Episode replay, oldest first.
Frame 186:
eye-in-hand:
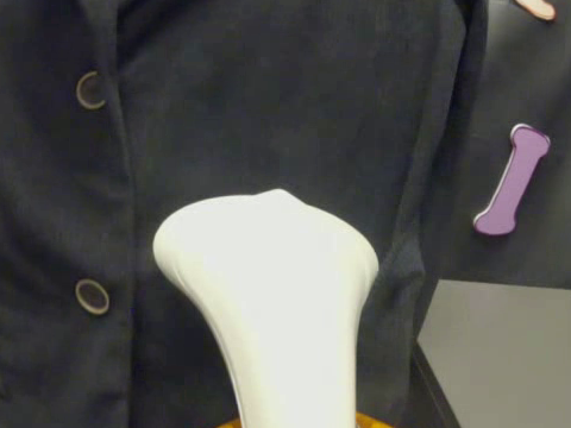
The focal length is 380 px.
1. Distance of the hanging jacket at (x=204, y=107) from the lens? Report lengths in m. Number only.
0.183
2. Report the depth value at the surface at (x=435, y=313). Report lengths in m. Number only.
0.336
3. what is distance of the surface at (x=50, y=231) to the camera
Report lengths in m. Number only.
0.166
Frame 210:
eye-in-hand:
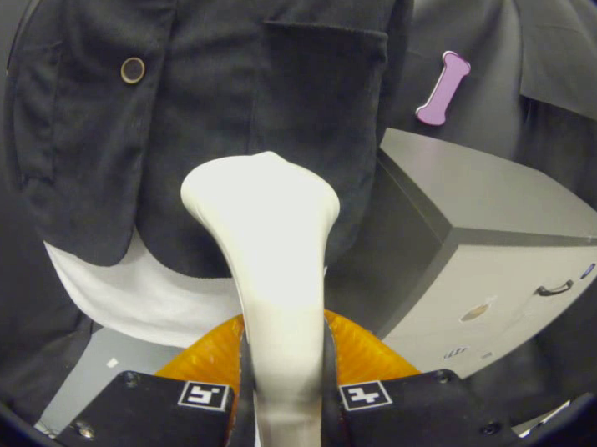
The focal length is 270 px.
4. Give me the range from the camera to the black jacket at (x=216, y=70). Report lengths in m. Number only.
0.147
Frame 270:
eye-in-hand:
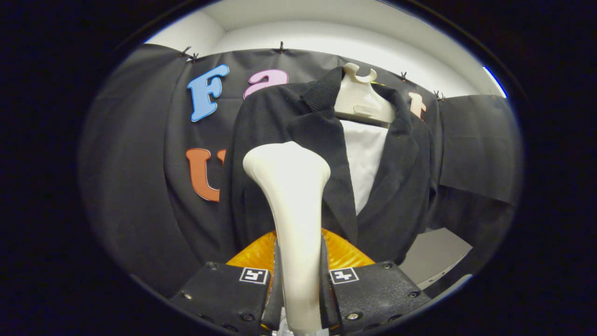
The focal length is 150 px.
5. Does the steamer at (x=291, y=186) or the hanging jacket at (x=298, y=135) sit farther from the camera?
hanging jacket
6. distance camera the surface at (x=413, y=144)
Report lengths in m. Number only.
0.204
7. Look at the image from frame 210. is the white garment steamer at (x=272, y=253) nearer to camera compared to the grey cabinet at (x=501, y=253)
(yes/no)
Yes
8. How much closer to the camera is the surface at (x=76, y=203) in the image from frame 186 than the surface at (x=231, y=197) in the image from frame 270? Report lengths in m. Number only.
0.036
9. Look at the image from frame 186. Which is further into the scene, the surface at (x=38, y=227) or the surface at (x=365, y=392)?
surface at (x=365, y=392)
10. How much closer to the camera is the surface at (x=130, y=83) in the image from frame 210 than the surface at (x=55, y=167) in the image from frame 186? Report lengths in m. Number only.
0.039
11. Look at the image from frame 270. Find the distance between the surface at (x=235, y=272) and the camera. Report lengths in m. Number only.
0.058
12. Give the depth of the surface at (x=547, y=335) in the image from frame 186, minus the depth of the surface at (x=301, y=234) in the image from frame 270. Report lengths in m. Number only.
0.179
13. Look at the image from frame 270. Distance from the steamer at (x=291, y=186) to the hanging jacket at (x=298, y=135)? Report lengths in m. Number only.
0.101
